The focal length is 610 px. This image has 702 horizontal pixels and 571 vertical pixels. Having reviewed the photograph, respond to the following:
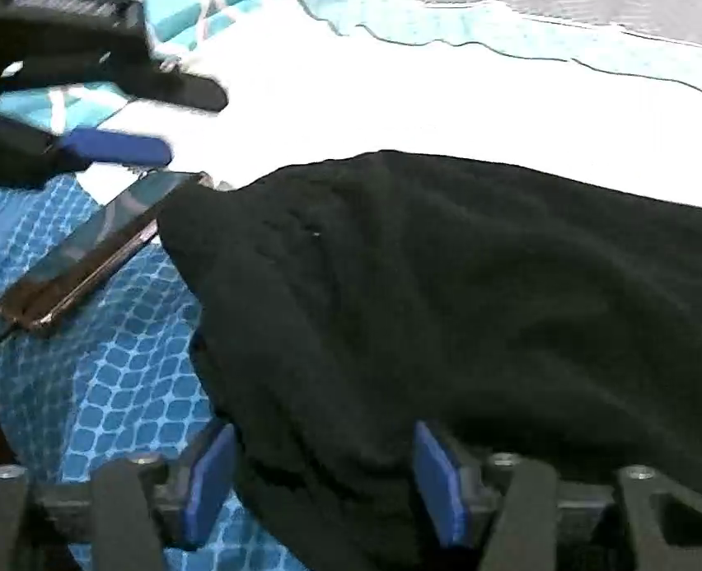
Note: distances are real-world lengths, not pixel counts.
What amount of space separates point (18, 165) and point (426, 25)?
45.6 cm

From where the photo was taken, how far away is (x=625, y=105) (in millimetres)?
384

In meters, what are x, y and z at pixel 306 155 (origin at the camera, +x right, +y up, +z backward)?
(-0.030, 0.090, -0.420)

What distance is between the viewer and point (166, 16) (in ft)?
1.97

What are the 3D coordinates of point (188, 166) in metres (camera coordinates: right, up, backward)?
(-0.127, 0.094, -0.468)

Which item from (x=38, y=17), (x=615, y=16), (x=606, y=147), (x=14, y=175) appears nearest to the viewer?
(x=38, y=17)

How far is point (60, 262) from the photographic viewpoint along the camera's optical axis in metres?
0.39

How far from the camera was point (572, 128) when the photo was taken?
0.37m

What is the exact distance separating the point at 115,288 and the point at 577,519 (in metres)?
0.32

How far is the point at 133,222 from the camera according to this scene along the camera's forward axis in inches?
16.18

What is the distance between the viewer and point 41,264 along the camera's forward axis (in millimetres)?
388

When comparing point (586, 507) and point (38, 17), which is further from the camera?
point (38, 17)

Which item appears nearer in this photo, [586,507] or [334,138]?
[586,507]

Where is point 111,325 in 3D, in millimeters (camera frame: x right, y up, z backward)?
(-128, -22, -314)

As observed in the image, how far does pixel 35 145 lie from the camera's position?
0.26 metres

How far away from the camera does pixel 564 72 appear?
1.455ft

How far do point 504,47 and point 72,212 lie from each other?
0.39 metres

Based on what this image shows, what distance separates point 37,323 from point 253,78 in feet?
1.16

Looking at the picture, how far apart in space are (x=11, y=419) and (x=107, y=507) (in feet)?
0.89

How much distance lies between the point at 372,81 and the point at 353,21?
180 millimetres

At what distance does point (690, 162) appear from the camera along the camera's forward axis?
323 millimetres

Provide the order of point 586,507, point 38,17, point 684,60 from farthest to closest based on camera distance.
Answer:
point 684,60 > point 38,17 > point 586,507

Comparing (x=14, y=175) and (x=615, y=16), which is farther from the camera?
(x=615, y=16)
